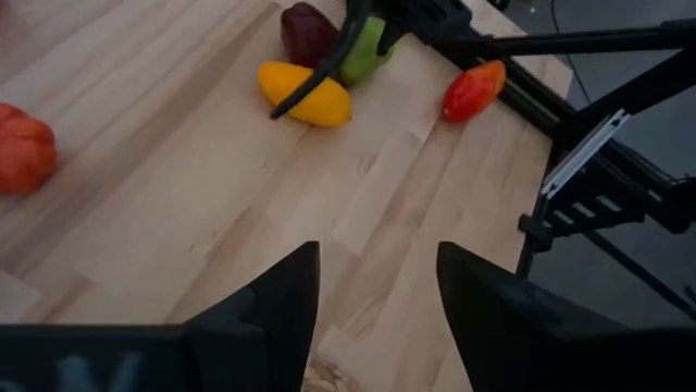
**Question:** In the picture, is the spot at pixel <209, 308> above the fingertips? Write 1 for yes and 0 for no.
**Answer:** 0

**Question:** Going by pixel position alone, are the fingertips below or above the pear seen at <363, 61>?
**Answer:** below

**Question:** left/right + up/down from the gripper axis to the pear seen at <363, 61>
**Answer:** right 0.5 centimetres and up 6.7 centimetres

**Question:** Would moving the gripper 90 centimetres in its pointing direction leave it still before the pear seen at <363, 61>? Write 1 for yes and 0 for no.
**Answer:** 0

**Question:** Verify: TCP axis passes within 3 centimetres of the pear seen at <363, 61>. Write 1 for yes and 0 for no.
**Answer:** 0

